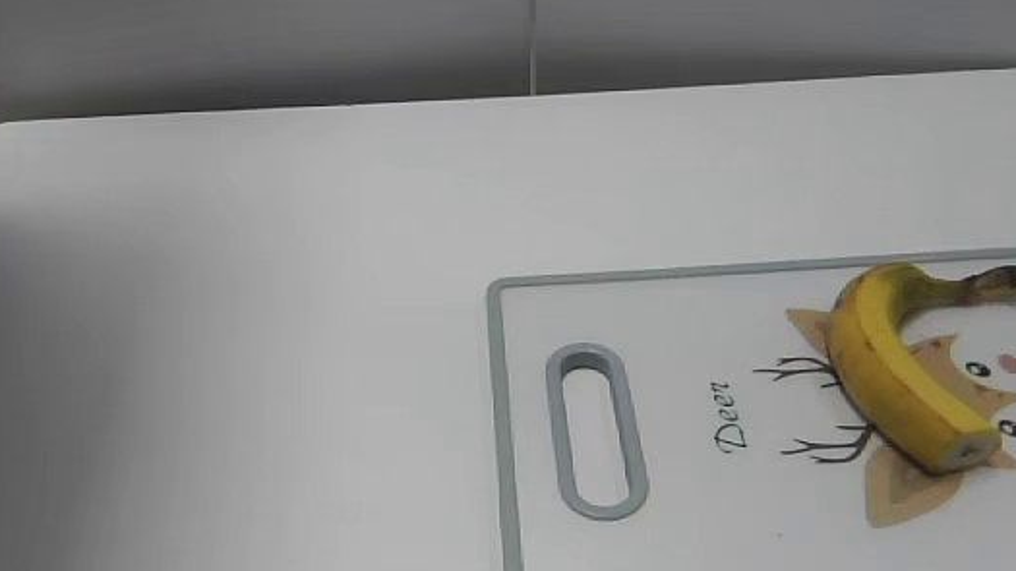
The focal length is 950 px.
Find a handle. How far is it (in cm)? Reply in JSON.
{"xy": [597, 359], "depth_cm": 49.1}
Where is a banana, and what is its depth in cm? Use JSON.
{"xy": [920, 417], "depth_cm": 42.4}
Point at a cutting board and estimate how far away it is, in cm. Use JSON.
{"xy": [695, 480], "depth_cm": 43.6}
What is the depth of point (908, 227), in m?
0.562
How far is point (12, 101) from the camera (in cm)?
69.3
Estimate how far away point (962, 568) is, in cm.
40.3
